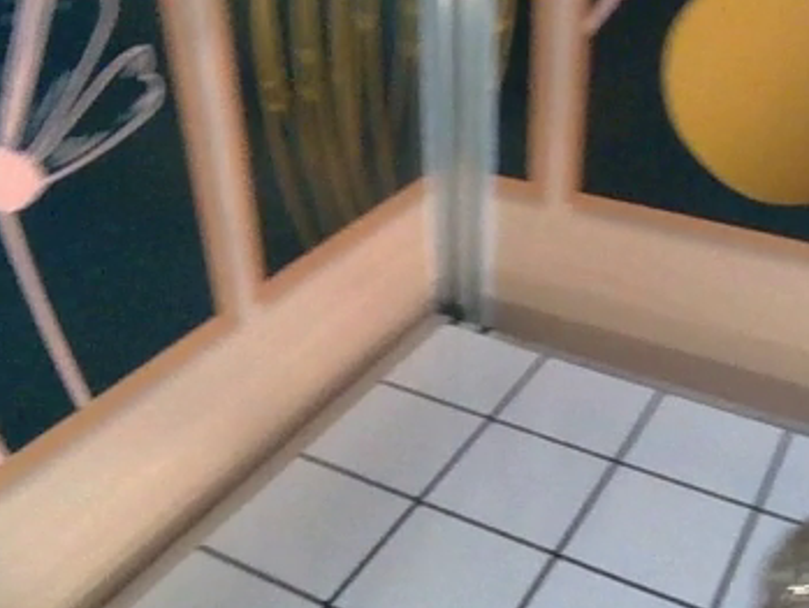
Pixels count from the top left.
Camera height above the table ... 42.2 centimeters
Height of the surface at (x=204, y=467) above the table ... 1.7 centimeters
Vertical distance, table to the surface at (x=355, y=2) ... 26.7 centimeters
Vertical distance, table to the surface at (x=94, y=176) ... 22.9 centimeters
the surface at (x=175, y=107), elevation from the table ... 24.7 centimeters
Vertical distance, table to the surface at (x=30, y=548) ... 5.5 centimeters
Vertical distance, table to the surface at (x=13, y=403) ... 13.9 centimeters
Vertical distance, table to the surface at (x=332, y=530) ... 0.0 centimeters
